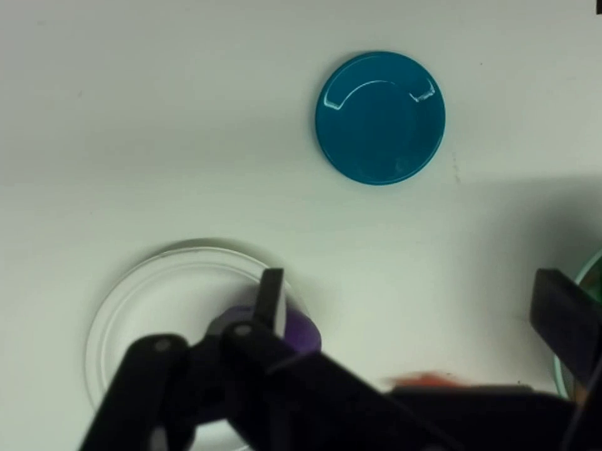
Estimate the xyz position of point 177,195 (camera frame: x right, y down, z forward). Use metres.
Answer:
(-0.096, -0.023, 0.362)

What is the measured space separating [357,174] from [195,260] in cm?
14.2

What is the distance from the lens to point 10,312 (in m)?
0.367

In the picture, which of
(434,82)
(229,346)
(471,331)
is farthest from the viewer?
(471,331)

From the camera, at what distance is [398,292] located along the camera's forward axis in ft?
1.210

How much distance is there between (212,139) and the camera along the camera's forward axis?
0.359m

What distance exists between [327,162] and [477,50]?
146 mm

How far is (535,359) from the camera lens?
0.373m

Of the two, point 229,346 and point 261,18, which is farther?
point 261,18

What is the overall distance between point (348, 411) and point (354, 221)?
0.942ft

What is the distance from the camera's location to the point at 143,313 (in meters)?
0.365

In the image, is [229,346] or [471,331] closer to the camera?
[229,346]

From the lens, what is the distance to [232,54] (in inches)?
13.94

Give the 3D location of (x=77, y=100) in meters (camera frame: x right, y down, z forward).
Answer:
(-0.169, -0.095, 0.356)

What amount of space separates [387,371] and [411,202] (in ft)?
0.459

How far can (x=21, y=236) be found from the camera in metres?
0.363

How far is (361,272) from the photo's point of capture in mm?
367

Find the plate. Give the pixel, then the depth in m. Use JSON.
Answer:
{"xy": [103, 332], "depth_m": 0.361}
